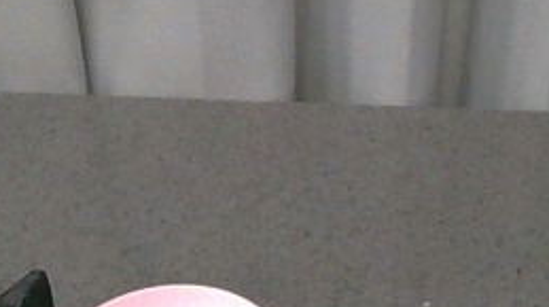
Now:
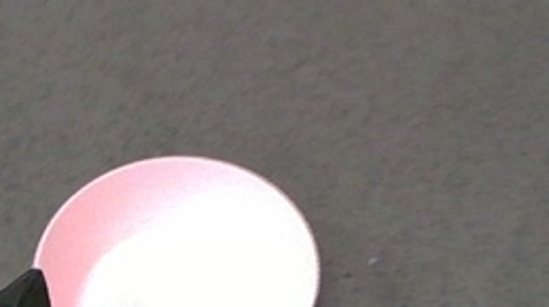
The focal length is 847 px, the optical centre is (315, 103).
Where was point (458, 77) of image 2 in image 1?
[408, 186]
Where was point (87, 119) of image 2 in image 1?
[72, 279]
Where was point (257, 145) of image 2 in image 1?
[230, 275]
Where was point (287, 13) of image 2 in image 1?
[244, 159]
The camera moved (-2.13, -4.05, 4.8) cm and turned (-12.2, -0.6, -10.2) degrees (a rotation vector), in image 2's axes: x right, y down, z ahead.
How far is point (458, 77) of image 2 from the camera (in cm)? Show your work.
Same point in image 1: (408, 186)
Lens distortion: small
Without the rotation = (408, 186) rotated by (12.2, 0.6, 10.2) degrees = (417, 22)
Disparity in y = 22 - 77 = -55 px
Pixels from centre = 22 - 103 = -81 px
Depth = (focal length * move down - pixels from centre * move ahead) / disparity = (847 * (-4.05) - (-81) * 4.8) / (-55) = (-3430.35 - (-388.8)) / (-55) = -3041.55 / (-55) = 55.3 cm
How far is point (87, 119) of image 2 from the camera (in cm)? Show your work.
Same point in image 1: (72, 279)
Lens distortion: small
Without the rotation = (72, 279) rotated by (12.2, 0.6, 10.2) degrees = (74, 53)
Disparity in y = 53 - 119 = -66 px
Pixels from centre = 53 - 103 = -50 px
Depth = (focal length * move down - pixels from centre * move ahead) / disparity = (847 * (-4.05) - (-50) * 4.8) / (-66) = (-3430.35 - (-240)) / (-66) = -3190.35 / (-66) = 48.3 cm
